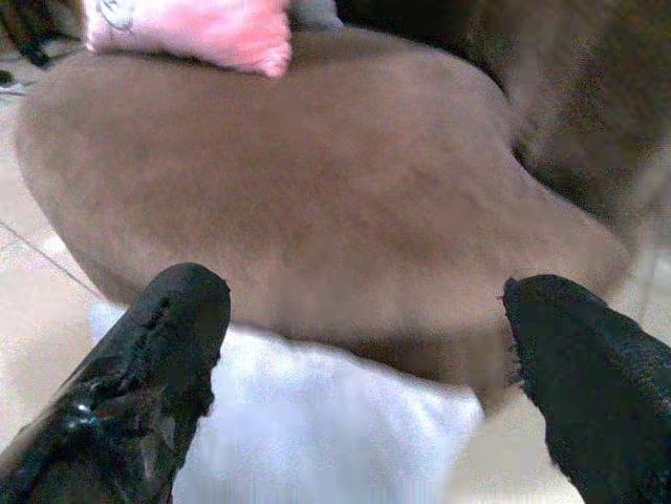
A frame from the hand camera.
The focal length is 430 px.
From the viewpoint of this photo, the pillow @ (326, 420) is 0.244 m away.
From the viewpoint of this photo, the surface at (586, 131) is 0.306 m away.
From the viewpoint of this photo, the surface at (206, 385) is 0.085 m away.
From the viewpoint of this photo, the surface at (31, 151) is 0.427 m away.
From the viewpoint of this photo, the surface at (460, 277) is 0.300 m away.
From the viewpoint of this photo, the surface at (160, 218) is 0.332 m away.
